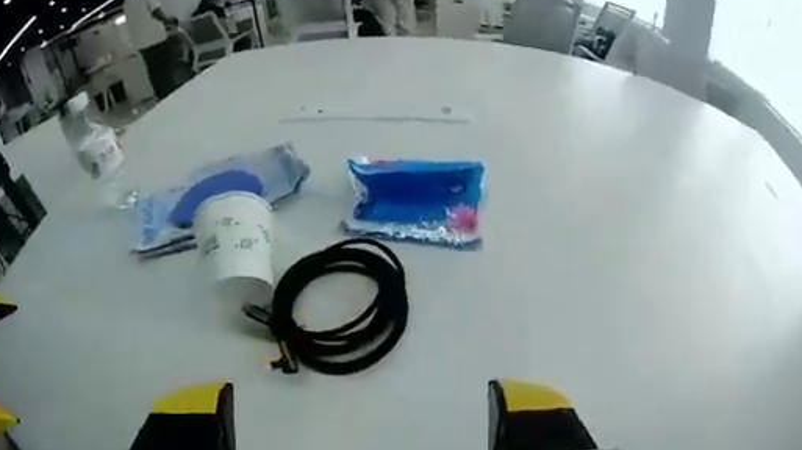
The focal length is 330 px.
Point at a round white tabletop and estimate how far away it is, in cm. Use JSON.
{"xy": [635, 236], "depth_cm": 25.9}
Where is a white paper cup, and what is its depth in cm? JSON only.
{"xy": [236, 239], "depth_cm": 23.1}
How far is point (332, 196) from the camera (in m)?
0.340
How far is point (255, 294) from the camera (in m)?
0.229
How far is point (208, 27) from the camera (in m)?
2.132
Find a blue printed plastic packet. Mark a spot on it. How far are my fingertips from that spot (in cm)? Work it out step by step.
Where the fingertips would meet: at (386, 381), depth ~ 12.8 cm
Blue printed plastic packet: at (418, 200), depth ~ 29.8 cm
Forward = object depth - fingertip depth = 29.8 - 12.8 = 17.0 cm
Right of the fingertips ~ 4.3 cm
Down from the fingertips ~ -9.7 cm
Total distance = sqrt(forward**2 + right**2 + down**2) = sqrt(17.0**2 + 4.3**2 + (-9.7)**2) = 20.0 cm
